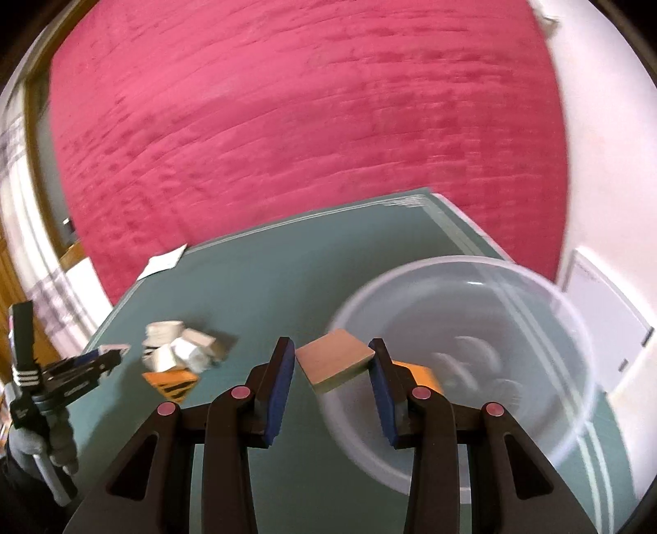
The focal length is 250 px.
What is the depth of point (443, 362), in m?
0.182
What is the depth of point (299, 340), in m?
0.253
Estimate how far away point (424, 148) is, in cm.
48.4
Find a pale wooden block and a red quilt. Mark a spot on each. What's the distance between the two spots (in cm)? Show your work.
Pale wooden block: pixel (334, 358), depth ≈ 10.9 cm
Red quilt: pixel (201, 121), depth ≈ 46.2 cm
Offset in the image plane ≈ 51.0 cm
Depth offset = 46.2 - 10.9 = 35.3 cm
Distance = sqrt(offset in the image plane^2 + depth offset^2) = sqrt(51.0^2 + 35.3^2) = 62.0 cm
